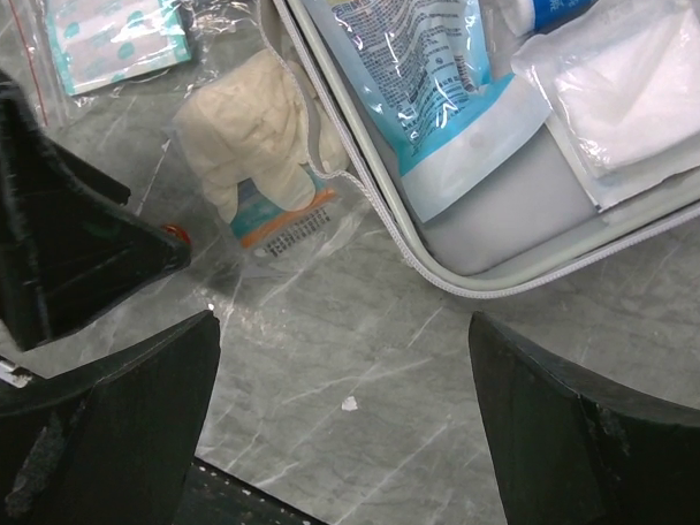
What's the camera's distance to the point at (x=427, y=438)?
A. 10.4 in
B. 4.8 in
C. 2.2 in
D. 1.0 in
A.
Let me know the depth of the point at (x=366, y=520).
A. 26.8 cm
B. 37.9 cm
A.
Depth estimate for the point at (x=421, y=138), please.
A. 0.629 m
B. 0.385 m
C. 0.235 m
C.
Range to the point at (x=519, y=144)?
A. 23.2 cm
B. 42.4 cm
A.
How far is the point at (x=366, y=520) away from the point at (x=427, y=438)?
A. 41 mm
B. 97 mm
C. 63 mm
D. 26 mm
C.
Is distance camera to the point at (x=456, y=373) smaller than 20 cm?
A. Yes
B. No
B.
